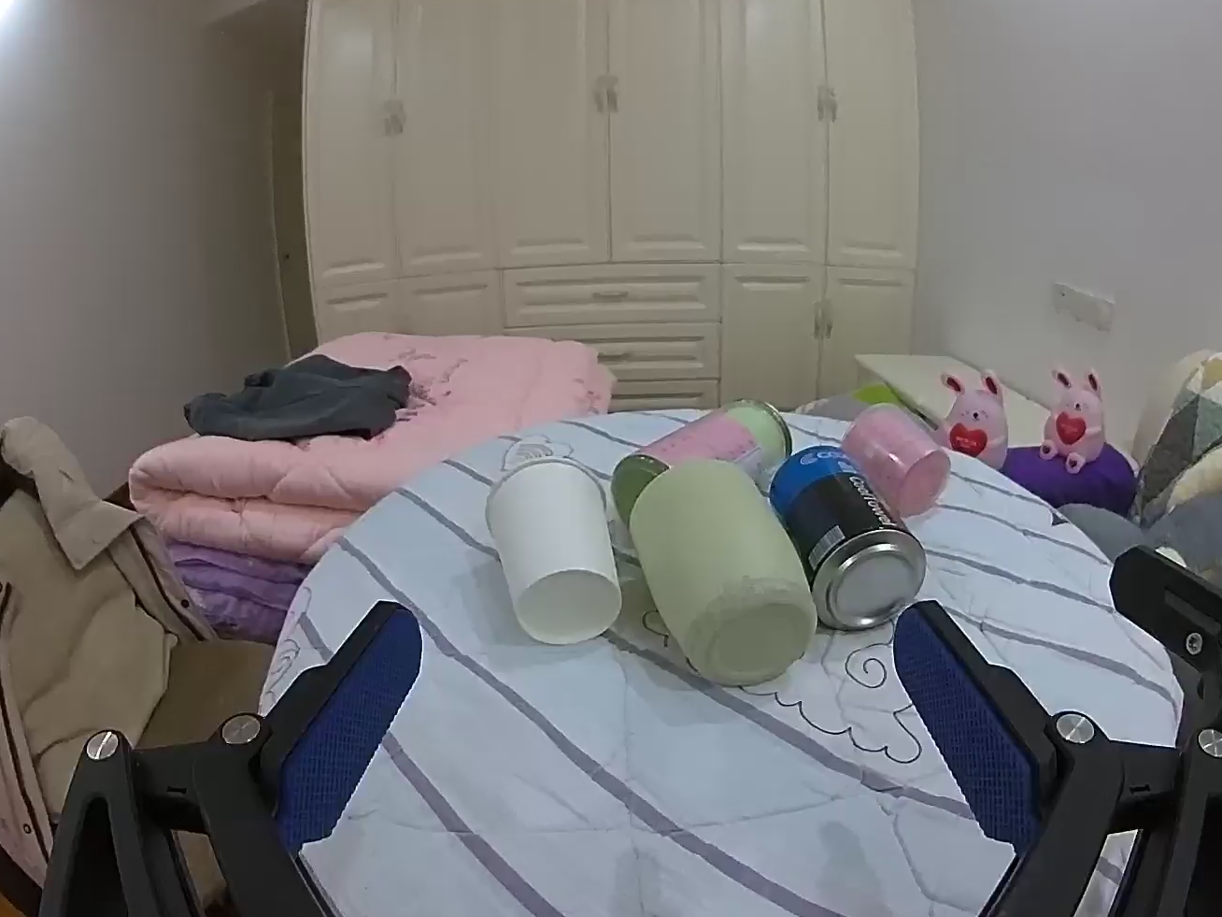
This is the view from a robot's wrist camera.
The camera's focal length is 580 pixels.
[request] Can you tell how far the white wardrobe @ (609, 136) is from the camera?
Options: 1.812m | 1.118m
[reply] 1.812m
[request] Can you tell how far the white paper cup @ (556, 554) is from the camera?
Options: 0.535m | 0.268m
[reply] 0.268m
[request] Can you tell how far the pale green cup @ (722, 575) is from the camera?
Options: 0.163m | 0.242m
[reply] 0.242m
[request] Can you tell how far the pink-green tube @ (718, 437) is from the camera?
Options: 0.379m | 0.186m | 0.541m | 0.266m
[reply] 0.379m
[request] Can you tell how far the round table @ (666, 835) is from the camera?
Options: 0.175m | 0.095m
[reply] 0.175m
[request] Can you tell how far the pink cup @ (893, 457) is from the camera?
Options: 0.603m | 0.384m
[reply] 0.384m
